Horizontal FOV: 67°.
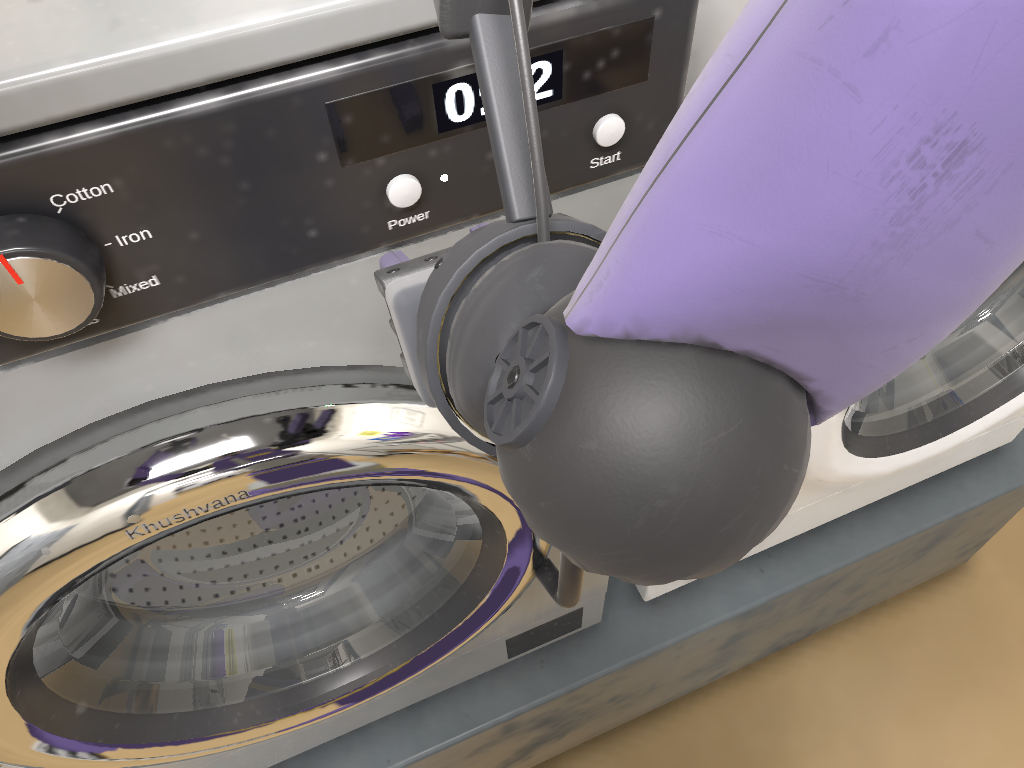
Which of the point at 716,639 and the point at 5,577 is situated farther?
the point at 716,639

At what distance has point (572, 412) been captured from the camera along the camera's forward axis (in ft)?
0.446

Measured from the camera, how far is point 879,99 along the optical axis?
4.05 inches

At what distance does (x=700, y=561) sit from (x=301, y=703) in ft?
2.102

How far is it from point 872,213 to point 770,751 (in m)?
1.306

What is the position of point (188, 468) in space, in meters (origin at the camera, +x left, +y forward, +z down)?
(0.163, 0.391, 0.043)

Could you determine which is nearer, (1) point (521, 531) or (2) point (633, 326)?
(2) point (633, 326)

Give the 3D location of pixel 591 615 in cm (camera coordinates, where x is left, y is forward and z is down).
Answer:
(-9.7, 95.0, 28.4)

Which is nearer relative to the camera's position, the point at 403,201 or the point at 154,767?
the point at 403,201

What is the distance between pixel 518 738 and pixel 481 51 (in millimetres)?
1001

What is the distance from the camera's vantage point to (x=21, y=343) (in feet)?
1.109

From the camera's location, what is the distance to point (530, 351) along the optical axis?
14.7cm

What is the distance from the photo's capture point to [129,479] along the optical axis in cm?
38.6

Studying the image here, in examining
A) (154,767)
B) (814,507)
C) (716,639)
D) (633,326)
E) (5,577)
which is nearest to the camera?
(633,326)

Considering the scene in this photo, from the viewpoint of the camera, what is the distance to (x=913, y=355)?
0.432 ft

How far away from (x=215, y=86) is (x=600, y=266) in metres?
0.225

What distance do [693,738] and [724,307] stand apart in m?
1.271

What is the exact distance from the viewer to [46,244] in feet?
0.953

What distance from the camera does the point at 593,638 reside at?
99.0 cm

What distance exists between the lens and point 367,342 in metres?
0.430

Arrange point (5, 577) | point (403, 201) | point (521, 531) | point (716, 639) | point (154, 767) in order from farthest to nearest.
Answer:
point (716, 639) → point (154, 767) → point (521, 531) → point (5, 577) → point (403, 201)

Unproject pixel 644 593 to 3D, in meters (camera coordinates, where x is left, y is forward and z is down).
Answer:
(-0.168, 0.983, 0.266)

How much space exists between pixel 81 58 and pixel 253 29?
0.059 metres
